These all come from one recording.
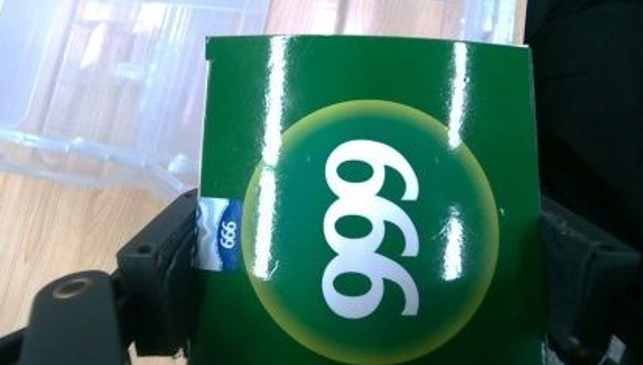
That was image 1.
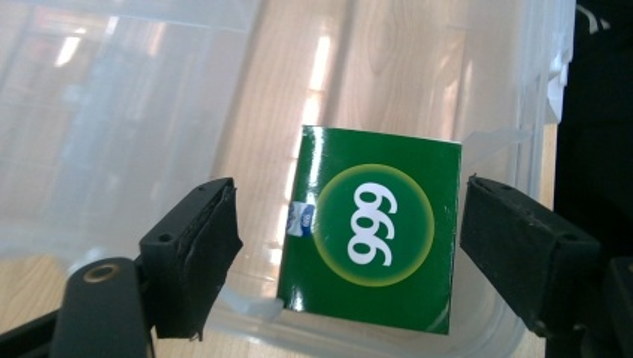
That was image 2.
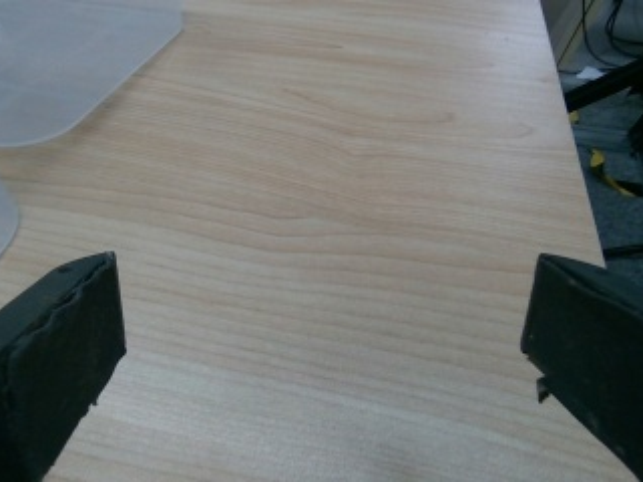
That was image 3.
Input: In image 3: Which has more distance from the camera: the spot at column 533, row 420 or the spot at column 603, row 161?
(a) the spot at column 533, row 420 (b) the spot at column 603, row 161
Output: (b) the spot at column 603, row 161
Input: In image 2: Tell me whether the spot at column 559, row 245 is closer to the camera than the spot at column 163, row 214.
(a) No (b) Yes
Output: (b) Yes
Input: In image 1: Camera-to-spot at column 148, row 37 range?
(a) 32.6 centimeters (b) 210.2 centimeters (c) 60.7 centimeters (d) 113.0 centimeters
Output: (a) 32.6 centimeters
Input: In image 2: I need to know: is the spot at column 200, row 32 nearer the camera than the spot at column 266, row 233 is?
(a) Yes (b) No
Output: (b) No
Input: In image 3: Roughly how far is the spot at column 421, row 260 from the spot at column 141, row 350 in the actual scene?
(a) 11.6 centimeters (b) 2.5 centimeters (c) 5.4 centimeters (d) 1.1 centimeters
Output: (a) 11.6 centimeters
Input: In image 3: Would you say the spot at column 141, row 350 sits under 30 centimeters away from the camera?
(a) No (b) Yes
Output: (b) Yes
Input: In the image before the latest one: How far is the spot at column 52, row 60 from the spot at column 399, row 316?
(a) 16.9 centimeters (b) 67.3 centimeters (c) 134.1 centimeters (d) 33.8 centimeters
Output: (d) 33.8 centimeters
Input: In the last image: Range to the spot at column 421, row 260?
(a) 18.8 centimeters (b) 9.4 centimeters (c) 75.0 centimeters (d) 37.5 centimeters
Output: (a) 18.8 centimeters
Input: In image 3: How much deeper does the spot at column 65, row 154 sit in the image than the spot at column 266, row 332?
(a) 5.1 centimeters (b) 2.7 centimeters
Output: (a) 5.1 centimeters
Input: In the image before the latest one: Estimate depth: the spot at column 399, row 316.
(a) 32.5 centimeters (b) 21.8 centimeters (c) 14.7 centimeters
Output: (c) 14.7 centimeters
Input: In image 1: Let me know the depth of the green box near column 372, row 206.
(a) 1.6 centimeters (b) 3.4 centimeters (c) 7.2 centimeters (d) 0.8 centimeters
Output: (c) 7.2 centimeters
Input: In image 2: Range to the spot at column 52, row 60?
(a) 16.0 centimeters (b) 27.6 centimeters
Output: (b) 27.6 centimeters
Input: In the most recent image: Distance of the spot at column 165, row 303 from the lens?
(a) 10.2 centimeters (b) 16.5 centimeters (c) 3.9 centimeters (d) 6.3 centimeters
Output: (b) 16.5 centimeters
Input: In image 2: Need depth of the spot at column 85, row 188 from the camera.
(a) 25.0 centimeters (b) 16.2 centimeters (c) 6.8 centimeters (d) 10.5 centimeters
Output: (a) 25.0 centimeters
